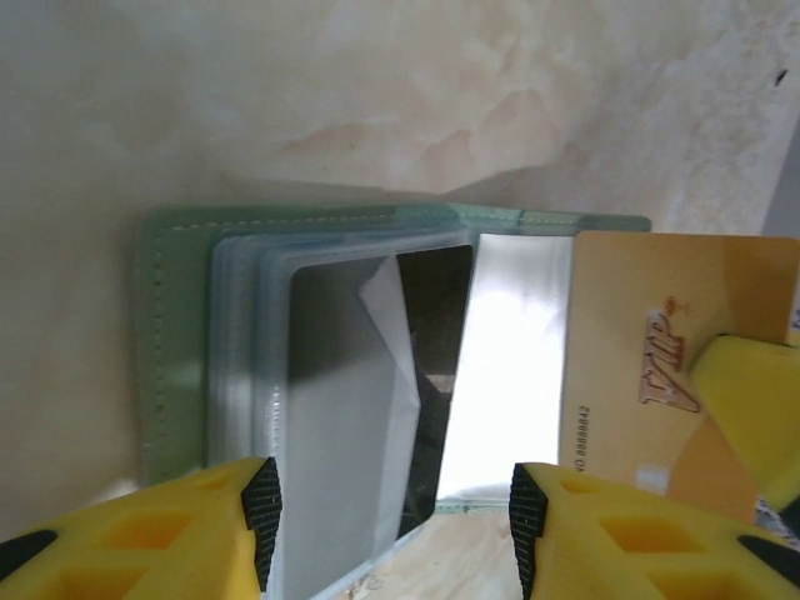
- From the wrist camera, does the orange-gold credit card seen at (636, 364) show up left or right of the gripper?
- Right
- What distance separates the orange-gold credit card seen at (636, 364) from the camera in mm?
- Approx. 146mm
